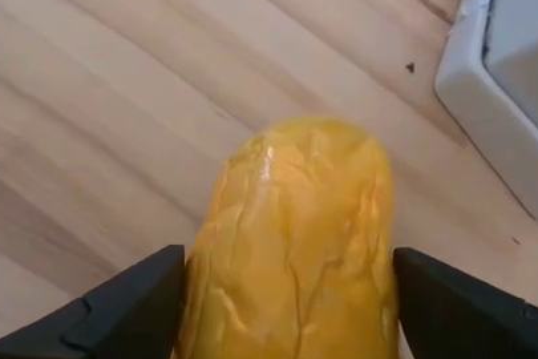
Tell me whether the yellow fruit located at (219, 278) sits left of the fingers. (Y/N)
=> Y
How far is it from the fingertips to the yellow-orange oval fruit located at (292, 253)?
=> around 15 mm
